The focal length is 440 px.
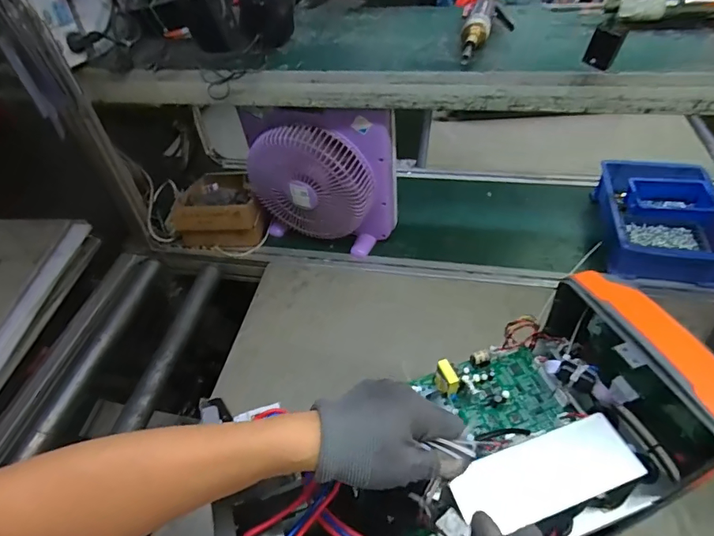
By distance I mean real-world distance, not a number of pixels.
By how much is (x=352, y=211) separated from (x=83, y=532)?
0.679 meters

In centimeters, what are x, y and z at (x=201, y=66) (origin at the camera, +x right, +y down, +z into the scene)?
(-25.5, -33.0, 71.8)

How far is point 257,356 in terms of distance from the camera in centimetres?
81.5

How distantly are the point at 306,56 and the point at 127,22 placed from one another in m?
0.350

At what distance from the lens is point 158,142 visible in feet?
4.522

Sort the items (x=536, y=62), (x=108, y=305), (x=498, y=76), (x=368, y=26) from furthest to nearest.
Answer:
(x=108, y=305) > (x=368, y=26) > (x=536, y=62) > (x=498, y=76)

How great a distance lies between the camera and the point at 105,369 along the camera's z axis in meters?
0.867

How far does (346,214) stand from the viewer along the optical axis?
86.1cm

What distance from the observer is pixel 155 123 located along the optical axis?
133.9 centimetres

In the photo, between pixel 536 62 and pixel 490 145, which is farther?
pixel 490 145

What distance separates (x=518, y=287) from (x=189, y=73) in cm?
72.8

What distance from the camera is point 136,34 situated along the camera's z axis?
0.806 m

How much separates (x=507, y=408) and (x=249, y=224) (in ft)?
2.203

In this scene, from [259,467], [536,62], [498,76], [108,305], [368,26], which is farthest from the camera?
[108,305]

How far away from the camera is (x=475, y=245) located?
1009mm

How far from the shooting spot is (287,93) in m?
0.732

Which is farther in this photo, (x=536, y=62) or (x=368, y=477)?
(x=536, y=62)

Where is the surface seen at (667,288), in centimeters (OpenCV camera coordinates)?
(59.5, 3.9, 86.6)

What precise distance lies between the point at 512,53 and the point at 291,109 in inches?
14.87

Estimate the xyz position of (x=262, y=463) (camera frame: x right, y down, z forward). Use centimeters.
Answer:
(-6.2, 12.9, 29.0)

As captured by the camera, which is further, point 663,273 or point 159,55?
point 663,273

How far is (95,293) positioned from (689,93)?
1.136 m

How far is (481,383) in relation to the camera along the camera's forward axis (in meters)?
0.501
